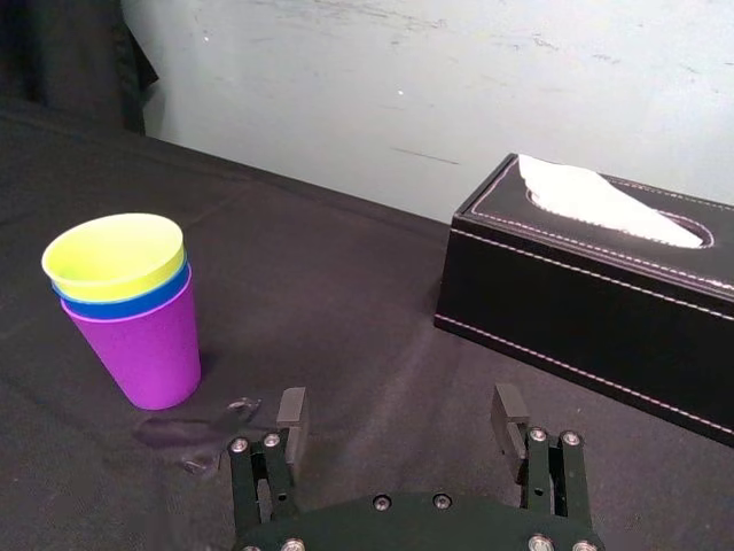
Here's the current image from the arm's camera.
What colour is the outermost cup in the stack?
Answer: Purple
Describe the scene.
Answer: A stack of colourful cups stands on the left of a surface covered in dark cloth, with a stitched box on the right. A pale wall is behind them, and the open jaws of a gripper are visible at the bottom.
Tell me the distance from the viewpoint to point (572, 340). Reply in plain English.
Answer: Somewhere near 29cm.
Which is the more faraway one, the blue cup at (130, 303) or the yellow-green cup at (116, 256)? Reply in plain English.
Answer: the yellow-green cup
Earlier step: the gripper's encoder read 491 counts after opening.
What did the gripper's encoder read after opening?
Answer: It read 491 counts.
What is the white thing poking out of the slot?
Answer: A tissue
Is the purple cup at (143, 355) nearer the camera than point (381, 276) is?
Answer: Yes
